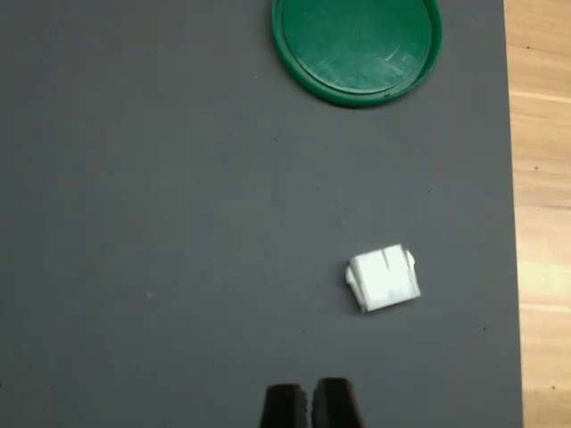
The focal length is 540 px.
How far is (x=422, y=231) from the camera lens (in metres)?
0.26

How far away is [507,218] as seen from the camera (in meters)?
0.27

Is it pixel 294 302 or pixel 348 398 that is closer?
pixel 348 398

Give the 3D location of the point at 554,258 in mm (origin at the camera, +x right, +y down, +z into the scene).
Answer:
(130, 21, 267)

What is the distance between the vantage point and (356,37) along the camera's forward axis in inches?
10.97

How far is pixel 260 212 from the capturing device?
25.1 centimetres

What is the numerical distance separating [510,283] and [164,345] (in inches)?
6.39

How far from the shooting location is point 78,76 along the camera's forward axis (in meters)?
0.26

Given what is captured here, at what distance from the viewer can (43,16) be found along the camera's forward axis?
0.26 meters

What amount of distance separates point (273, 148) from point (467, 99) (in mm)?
106

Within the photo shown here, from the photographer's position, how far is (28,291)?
0.23 meters

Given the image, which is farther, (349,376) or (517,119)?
(517,119)

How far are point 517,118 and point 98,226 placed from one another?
0.21 m

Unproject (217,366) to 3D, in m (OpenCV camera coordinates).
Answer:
(-0.030, 0.064, 0.231)

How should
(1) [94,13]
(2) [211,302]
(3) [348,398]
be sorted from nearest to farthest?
(3) [348,398]
(2) [211,302]
(1) [94,13]

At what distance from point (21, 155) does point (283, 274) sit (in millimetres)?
127

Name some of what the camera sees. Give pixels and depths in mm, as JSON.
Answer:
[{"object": "green lid", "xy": [357, 45], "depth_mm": 277}, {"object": "white terminal", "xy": [384, 279], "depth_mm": 239}]

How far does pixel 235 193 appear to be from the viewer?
25.1 cm
